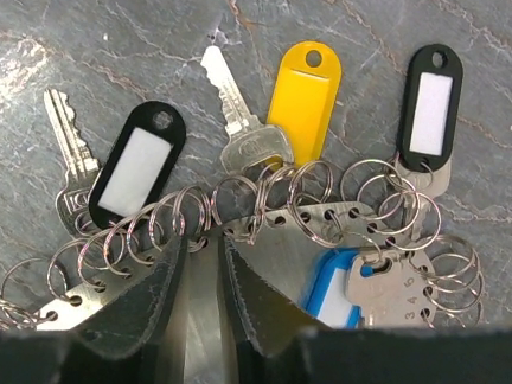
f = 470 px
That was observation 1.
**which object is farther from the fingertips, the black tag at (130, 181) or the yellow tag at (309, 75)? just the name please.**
yellow tag

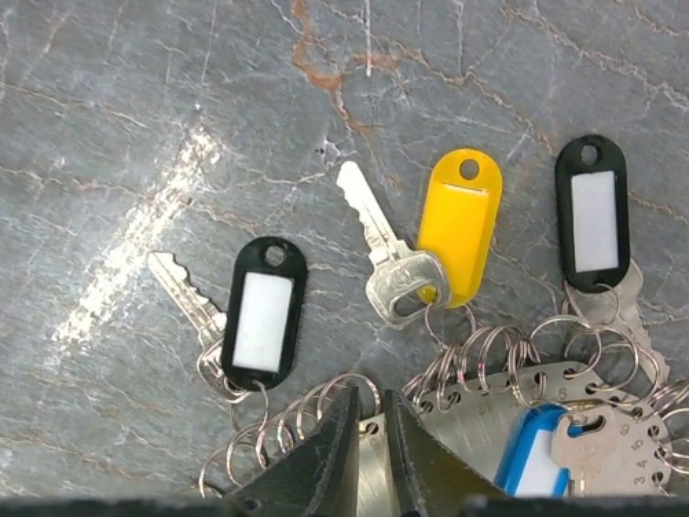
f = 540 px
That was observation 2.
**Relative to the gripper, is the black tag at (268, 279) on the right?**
No

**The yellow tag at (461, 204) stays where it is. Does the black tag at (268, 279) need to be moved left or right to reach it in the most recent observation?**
right

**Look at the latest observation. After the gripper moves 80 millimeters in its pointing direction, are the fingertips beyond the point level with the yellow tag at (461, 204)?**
Yes

